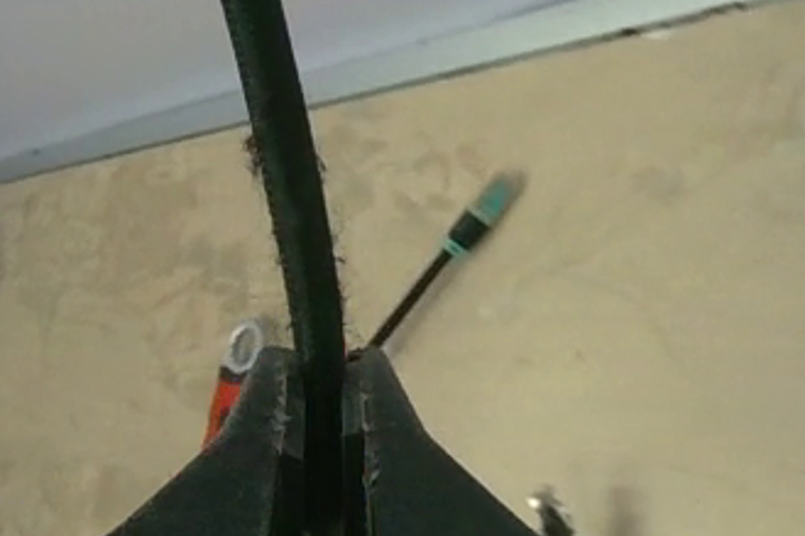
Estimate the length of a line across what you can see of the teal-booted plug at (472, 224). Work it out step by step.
True span ≈ 4.9 cm
Edges: (449, 253), (517, 173)
Span in pixels = √((517 − 449)² + (253 − 173)²) = 105 px
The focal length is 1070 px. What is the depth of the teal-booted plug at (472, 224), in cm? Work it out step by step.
Depth = focal length × true span ÷ span in pixels = 1070 × 4.9 ÷ 105 = 49.9 cm
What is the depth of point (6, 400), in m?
0.784
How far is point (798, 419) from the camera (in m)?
0.370
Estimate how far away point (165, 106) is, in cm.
73.9
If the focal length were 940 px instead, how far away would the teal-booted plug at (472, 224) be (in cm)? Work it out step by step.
Depth = focal length × true span ÷ span in pixels = 940 × 4.9 ÷ 105 = 43.9 cm
